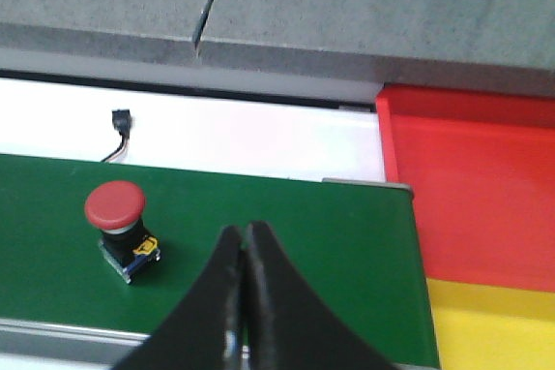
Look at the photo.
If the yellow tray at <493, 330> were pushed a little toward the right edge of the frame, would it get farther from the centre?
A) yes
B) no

A

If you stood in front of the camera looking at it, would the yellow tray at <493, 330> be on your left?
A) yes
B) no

A

